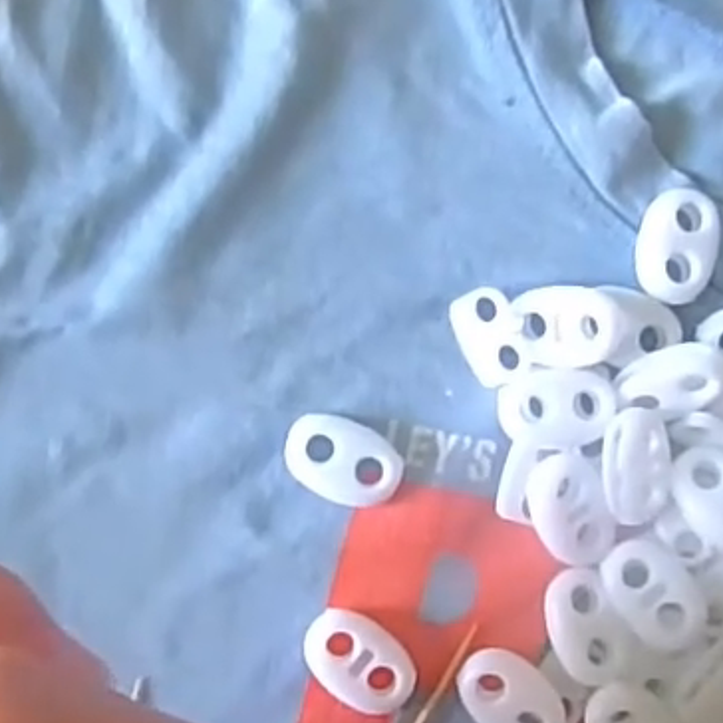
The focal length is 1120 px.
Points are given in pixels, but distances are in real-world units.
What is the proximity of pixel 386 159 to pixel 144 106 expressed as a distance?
4.7cm

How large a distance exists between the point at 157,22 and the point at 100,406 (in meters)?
0.072

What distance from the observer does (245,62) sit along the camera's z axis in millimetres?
213

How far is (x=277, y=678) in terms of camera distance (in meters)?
0.213

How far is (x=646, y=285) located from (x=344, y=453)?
67 millimetres

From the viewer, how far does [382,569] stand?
8.40 inches

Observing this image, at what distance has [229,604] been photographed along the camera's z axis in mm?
212

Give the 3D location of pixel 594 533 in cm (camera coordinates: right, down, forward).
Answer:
(4.5, 3.3, 21.3)

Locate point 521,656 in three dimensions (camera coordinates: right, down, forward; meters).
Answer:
(0.031, 0.057, 0.214)

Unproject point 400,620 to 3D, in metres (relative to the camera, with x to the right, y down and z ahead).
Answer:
(0.008, 0.050, 0.214)

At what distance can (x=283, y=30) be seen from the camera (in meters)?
0.210

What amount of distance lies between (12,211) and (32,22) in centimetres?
3.5

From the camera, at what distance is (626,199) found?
219 millimetres

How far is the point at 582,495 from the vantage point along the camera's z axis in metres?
0.212

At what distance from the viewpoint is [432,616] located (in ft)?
0.704

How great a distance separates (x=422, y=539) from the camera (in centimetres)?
21.3

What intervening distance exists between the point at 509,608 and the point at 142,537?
0.072 meters

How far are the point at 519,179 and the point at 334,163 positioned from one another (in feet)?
0.117
